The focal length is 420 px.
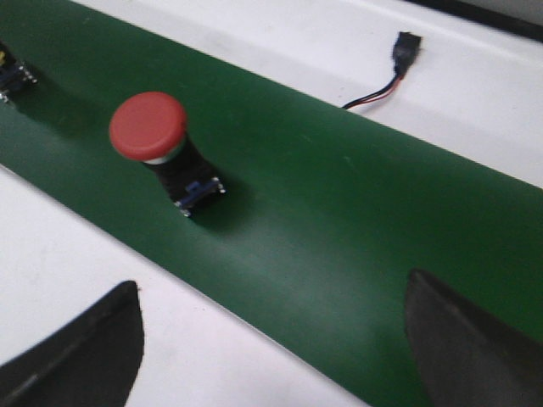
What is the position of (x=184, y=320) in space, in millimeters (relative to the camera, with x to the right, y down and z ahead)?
(-61, 91, 303)

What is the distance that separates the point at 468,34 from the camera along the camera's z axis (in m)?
0.371

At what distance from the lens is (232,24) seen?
16.31 inches

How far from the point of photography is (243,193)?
260 millimetres

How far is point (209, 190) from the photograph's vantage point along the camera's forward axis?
24.6cm

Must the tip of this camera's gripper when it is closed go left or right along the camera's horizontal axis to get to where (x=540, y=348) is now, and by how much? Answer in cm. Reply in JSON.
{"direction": "right", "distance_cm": 4.6}

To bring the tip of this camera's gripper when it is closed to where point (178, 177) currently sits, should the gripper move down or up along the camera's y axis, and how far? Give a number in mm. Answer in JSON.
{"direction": "up", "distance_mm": 41}

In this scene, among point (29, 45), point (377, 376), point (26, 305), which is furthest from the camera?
point (29, 45)

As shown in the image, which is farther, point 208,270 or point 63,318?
point 63,318

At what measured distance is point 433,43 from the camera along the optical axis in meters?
0.372

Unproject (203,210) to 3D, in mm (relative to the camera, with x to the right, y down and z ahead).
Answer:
(-41, 10, 259)

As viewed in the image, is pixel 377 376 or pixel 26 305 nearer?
pixel 377 376

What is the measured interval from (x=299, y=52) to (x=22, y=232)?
11.21 inches

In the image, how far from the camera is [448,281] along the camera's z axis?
0.733ft

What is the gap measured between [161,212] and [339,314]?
0.124 meters

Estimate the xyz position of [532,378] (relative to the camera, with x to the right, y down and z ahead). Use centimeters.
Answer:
(4.2, 2.9, 6.6)

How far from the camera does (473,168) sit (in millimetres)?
245

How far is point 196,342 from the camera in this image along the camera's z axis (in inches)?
11.62

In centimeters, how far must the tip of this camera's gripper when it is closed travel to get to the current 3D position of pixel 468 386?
4.9

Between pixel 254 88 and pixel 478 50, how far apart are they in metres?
0.210

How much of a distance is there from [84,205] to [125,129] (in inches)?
3.91

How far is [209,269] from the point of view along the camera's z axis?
0.800ft

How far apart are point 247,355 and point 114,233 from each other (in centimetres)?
12.1

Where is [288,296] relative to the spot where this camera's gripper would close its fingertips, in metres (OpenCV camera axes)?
(0.008, 0.025, 0.115)

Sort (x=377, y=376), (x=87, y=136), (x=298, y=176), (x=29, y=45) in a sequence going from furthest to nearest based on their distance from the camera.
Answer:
(x=29, y=45) → (x=87, y=136) → (x=298, y=176) → (x=377, y=376)

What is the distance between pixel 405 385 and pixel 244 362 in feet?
0.381

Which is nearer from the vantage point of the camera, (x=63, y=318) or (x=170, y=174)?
(x=170, y=174)
